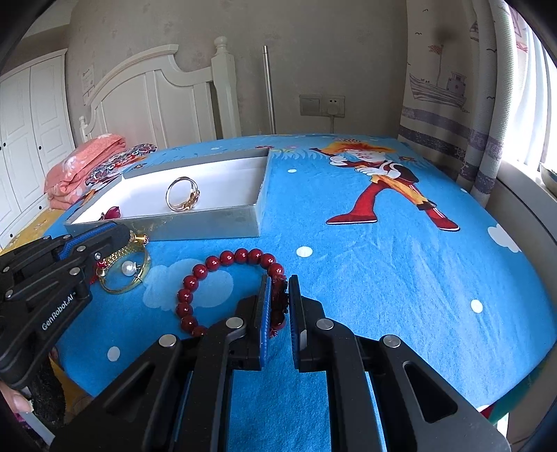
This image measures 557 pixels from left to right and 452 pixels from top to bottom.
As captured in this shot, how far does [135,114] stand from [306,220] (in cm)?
127.4

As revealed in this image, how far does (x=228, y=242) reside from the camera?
0.18 meters

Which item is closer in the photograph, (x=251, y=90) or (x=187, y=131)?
(x=251, y=90)

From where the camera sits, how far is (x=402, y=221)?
0.19 meters

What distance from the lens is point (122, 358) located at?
0.307 ft

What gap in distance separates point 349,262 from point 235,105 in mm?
864

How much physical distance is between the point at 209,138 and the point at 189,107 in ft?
0.61

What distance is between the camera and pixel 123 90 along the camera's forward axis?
80.3 cm

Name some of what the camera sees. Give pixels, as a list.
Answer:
- thin gold bangle [124, 275]
- dark red round-bead bracelet [223, 278]

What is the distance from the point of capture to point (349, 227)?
0.621 feet

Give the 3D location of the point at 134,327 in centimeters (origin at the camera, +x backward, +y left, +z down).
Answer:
(-11.5, 10.3, 6.9)

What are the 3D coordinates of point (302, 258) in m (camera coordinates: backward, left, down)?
(-0.163, -0.017, 0.022)

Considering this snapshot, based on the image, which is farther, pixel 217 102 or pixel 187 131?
pixel 187 131

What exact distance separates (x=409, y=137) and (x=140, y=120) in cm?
127.3

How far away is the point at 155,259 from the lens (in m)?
0.17

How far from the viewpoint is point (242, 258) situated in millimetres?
160

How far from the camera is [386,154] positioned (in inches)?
14.39

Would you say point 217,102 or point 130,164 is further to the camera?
point 217,102
